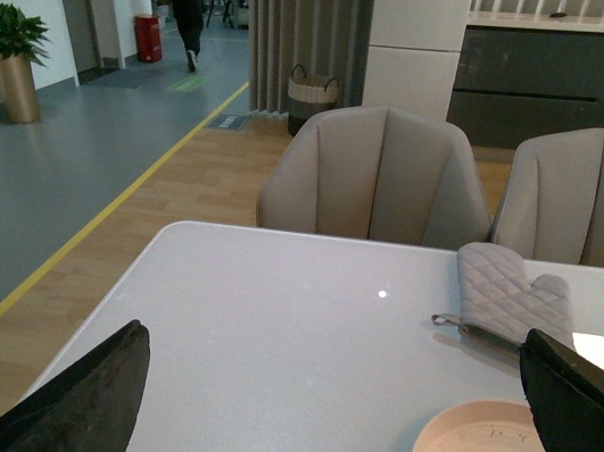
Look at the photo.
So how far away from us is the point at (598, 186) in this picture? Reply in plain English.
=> The range from the camera to the point at (598, 186) is 88.3 cm.
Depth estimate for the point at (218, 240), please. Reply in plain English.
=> The camera is separated from the point at (218, 240) by 82.3 cm.
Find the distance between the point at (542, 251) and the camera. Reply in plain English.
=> The z-distance from the camera to the point at (542, 251) is 89.6 cm.
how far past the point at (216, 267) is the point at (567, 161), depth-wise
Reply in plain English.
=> The distance from the camera to the point at (567, 161) exceeds that to the point at (216, 267) by 13.5 cm.
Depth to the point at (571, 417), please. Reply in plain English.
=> The point at (571, 417) has a depth from the camera of 8.3 cm.
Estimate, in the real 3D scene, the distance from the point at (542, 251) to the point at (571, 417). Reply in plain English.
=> The distance of the point at (542, 251) from the point at (571, 417) is about 91.5 cm.
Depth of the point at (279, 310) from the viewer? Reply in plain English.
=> The camera sees the point at (279, 310) at a depth of 64.6 cm.
